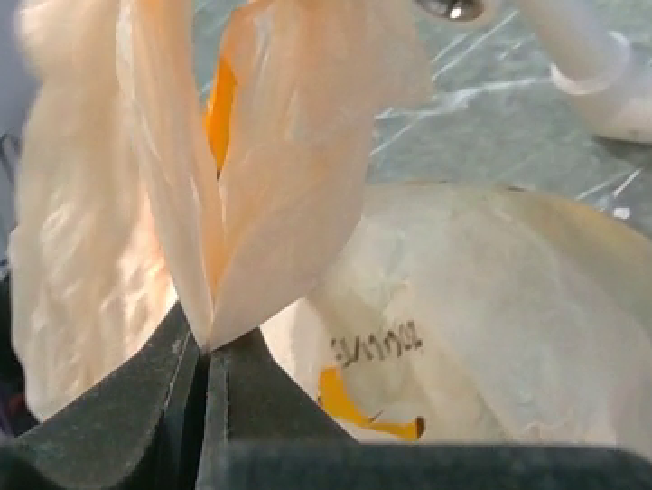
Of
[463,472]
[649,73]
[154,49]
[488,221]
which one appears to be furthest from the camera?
[649,73]

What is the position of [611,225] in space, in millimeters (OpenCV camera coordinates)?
(106, -8, 307)

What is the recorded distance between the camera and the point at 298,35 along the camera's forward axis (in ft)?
0.353

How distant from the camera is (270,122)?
0.111m

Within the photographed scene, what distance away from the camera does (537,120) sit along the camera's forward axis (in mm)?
409

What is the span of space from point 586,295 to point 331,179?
158mm

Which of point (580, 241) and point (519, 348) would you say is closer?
point (519, 348)

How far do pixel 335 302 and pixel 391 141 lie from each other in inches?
9.31

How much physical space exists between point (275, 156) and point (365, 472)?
0.083 metres

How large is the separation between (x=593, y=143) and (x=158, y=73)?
0.321 m

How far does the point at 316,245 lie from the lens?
0.396ft

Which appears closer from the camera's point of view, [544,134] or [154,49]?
[154,49]

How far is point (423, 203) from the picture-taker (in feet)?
0.884

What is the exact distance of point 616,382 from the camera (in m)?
0.240

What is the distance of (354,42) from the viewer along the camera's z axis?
112mm

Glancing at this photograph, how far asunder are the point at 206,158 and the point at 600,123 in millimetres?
292

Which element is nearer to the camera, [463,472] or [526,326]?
[463,472]

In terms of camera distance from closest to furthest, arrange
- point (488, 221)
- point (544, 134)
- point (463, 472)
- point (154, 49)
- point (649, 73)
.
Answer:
1. point (463, 472)
2. point (154, 49)
3. point (488, 221)
4. point (649, 73)
5. point (544, 134)

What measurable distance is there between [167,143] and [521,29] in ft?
1.238

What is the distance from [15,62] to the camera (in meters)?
0.725

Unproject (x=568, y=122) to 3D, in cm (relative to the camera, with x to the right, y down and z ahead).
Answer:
(11.9, -6.1, 39.9)

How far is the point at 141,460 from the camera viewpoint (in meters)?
0.069

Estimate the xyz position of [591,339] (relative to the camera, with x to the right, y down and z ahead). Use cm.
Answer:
(7.8, 2.8, 24.4)
